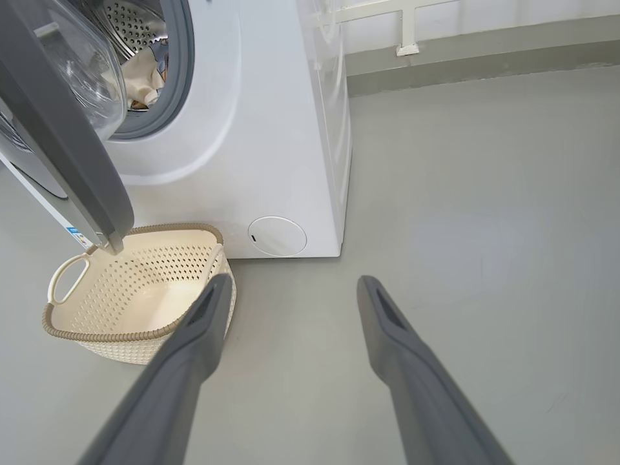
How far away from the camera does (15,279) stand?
72.3 centimetres

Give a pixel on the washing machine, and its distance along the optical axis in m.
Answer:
(272, 130), 0.396 m

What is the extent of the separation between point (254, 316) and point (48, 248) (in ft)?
2.200

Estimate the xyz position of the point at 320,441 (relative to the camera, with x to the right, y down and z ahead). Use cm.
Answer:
(1.2, 24.8, 37.5)

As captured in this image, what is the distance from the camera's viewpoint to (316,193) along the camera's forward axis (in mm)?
461

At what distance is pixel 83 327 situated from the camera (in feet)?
1.618

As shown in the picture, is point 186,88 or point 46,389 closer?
point 186,88

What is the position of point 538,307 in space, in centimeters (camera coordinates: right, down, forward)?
(31.0, 10.1, 44.9)

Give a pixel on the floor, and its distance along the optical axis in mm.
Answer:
[517,225], 560 mm

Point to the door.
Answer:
(46,110)

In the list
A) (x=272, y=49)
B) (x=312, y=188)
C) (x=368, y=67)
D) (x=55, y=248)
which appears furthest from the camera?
(x=368, y=67)

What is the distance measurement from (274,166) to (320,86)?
0.119 m

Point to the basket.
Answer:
(97, 336)

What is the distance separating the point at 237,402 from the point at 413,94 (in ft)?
3.236

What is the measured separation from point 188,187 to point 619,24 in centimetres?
129.2

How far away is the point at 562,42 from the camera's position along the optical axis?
0.902 metres

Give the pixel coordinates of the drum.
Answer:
(129, 23)

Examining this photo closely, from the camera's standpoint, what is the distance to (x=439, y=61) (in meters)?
0.952

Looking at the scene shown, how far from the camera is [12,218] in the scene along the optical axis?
0.944 metres

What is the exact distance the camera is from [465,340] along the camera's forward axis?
17.12 inches

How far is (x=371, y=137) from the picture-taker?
87.6 centimetres

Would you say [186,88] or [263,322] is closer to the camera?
[186,88]
